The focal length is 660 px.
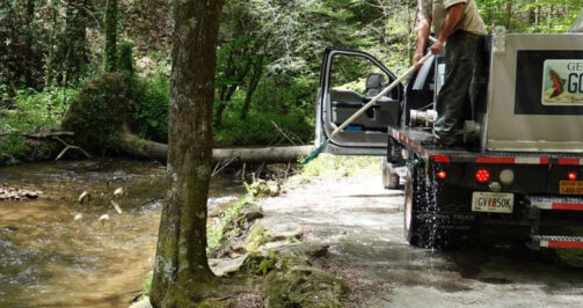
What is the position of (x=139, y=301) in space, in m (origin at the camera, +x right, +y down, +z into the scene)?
(-1.37, 1.33, 6.03)

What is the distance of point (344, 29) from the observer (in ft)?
56.7

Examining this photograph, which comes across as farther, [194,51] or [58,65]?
[58,65]

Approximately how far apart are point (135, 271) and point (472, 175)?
4.36 metres

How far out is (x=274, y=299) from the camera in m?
4.86

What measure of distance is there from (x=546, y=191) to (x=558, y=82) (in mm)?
902

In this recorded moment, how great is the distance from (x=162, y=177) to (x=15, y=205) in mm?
3579

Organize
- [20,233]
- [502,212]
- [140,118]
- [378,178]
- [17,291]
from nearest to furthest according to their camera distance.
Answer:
[502,212]
[17,291]
[20,233]
[378,178]
[140,118]

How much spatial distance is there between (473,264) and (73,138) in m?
12.6

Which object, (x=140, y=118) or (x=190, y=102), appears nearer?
(x=190, y=102)

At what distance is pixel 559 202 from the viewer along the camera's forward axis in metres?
5.41

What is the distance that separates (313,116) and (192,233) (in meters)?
14.8

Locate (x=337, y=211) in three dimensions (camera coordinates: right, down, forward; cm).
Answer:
(59, 73, 853)

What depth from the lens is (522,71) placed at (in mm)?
5508

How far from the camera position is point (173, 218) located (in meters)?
4.94

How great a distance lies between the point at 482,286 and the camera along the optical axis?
5.44 m

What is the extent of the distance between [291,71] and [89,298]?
1110 centimetres

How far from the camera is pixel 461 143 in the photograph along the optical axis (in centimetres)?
607

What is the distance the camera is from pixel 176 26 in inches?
187

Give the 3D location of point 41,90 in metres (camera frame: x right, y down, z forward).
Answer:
(-7.99, -2.02, 21.01)

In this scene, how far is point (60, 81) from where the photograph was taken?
2067 centimetres

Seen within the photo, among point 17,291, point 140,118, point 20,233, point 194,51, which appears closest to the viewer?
point 194,51
